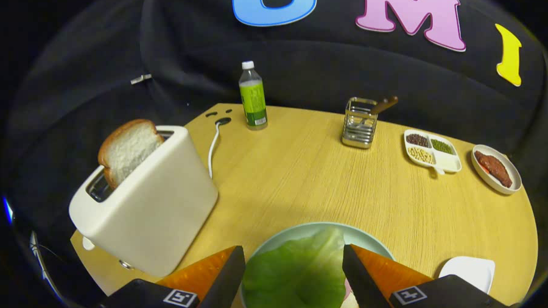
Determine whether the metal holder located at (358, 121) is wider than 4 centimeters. yes
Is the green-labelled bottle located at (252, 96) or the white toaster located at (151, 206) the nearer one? the white toaster
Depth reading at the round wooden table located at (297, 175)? approximately 40.2 centimeters
